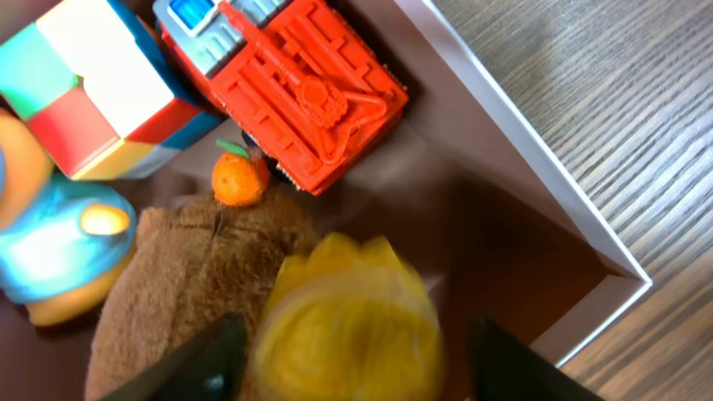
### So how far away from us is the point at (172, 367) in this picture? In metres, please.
approx. 0.064 metres

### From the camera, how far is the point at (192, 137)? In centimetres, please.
approx. 16.7 centimetres

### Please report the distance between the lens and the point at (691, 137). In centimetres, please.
approx. 18.4 centimetres

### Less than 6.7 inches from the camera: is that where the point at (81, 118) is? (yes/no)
yes

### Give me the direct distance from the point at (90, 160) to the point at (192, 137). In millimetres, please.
approx. 46 millimetres

